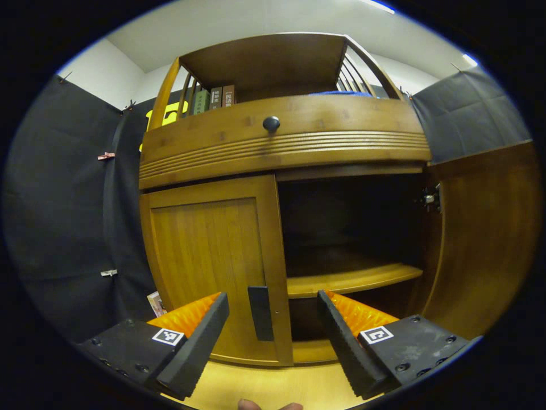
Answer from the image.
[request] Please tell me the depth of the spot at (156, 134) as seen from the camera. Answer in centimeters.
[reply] The spot at (156, 134) sits about 29.9 centimeters away.
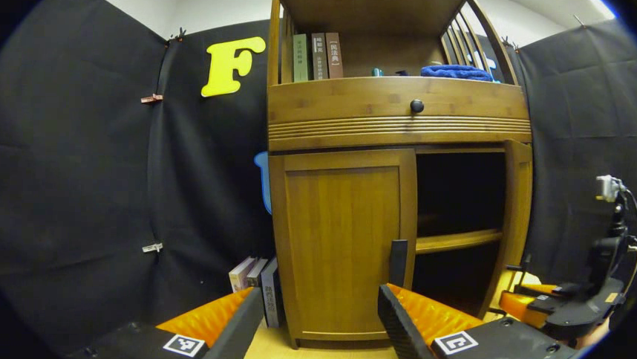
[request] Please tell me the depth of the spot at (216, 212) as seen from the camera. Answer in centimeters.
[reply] The spot at (216, 212) sits about 89.6 centimeters away.
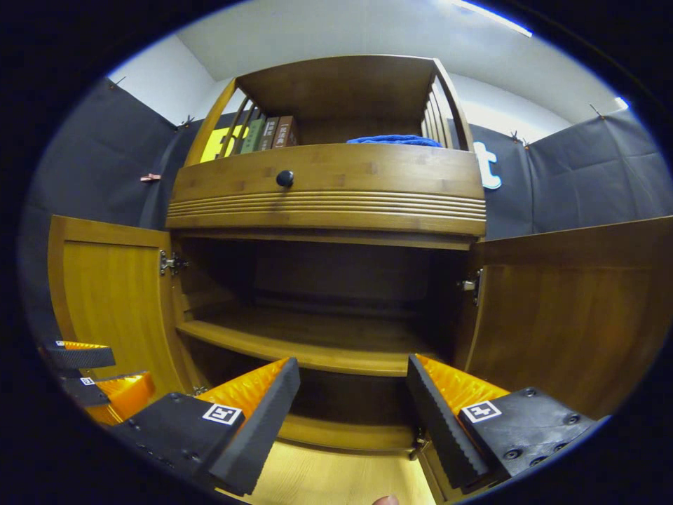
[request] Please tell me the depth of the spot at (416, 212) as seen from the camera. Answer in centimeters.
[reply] The spot at (416, 212) sits about 26.8 centimeters away.
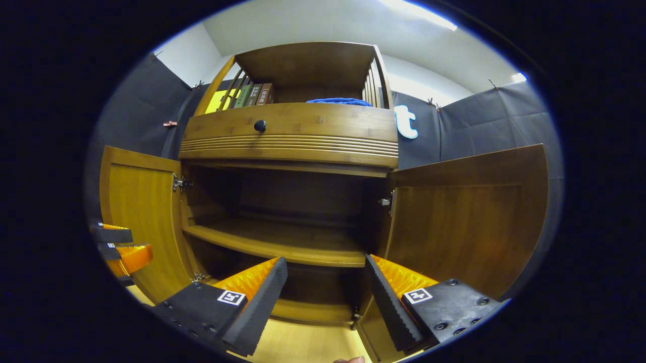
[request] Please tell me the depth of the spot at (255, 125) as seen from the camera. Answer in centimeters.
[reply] The spot at (255, 125) sits about 28.1 centimeters away.
